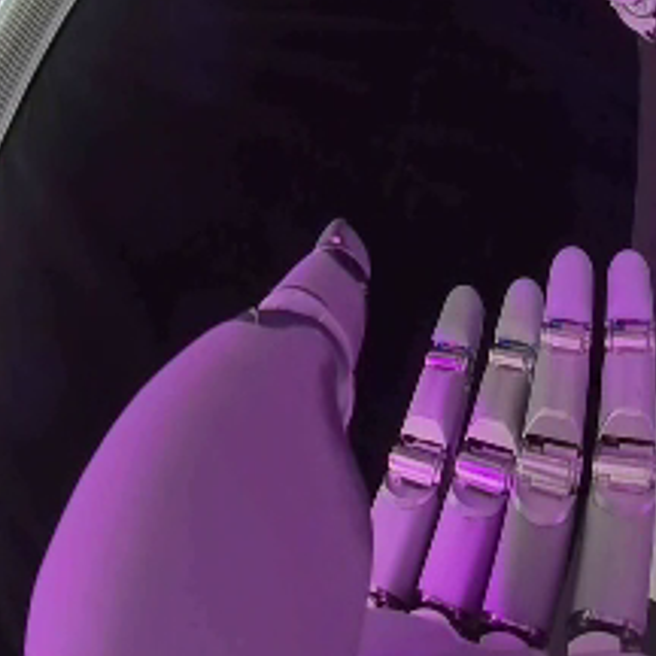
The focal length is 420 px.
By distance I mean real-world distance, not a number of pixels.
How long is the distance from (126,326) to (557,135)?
0.78 metres

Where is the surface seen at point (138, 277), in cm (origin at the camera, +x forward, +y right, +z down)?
(70.3, -34.5, -7.7)

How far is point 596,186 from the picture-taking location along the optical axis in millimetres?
553

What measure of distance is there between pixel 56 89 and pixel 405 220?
1.02 metres

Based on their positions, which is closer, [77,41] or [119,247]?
[119,247]

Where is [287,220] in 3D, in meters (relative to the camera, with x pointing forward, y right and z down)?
(0.659, -0.067, -0.140)

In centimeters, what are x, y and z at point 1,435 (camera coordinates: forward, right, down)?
(70.3, -69.9, 17.2)

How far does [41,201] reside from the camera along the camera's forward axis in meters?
0.83

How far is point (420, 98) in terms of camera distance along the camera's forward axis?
66.0 cm

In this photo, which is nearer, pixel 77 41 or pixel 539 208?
pixel 539 208

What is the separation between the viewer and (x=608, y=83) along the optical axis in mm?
588

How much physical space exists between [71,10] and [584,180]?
148.3 cm

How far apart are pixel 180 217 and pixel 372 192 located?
344 mm

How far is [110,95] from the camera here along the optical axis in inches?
33.91

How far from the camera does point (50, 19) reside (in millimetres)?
1006

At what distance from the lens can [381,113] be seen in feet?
2.20

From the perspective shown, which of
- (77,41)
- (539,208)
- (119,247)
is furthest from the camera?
(77,41)

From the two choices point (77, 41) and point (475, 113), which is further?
point (77, 41)

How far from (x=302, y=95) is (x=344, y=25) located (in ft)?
0.53

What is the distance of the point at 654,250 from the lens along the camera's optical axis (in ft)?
0.86

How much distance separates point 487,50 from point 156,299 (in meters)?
0.69

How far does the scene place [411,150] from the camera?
639 mm

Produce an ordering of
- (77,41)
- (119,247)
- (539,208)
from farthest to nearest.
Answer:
(77,41), (119,247), (539,208)
